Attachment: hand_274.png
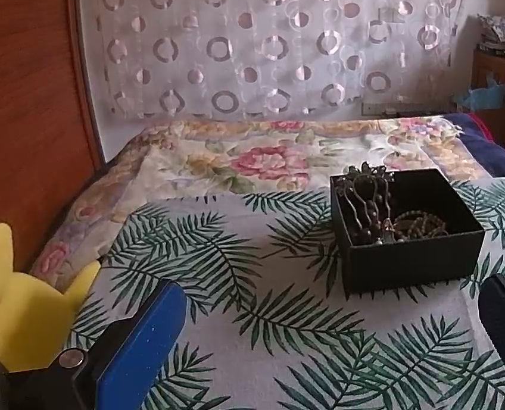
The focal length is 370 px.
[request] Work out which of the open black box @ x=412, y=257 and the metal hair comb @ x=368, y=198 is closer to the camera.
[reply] Closer: the open black box
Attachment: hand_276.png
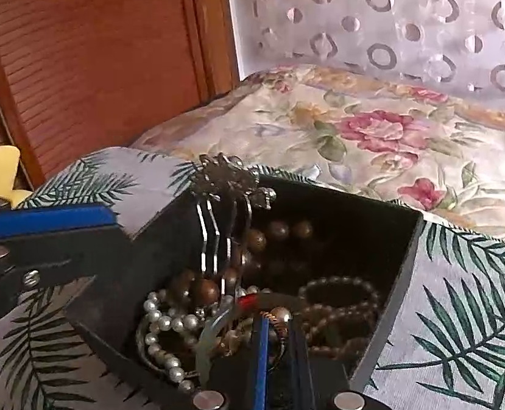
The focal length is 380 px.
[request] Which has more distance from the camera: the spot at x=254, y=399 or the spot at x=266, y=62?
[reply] It's the spot at x=266, y=62.
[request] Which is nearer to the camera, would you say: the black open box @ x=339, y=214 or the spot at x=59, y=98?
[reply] The black open box @ x=339, y=214, by the look of it.
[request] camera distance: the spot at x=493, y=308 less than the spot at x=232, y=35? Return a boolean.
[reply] True
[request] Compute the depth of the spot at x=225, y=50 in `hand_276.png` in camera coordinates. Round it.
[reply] It's 2.1 meters away.
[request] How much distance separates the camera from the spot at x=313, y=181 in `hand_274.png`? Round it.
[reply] It's 1.1 meters away.
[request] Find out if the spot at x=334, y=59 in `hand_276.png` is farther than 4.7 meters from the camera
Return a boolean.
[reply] False
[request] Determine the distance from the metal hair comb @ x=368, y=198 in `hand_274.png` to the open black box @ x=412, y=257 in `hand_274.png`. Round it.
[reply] 0.1 meters
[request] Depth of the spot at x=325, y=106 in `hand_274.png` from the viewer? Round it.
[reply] Estimated at 2.2 meters.
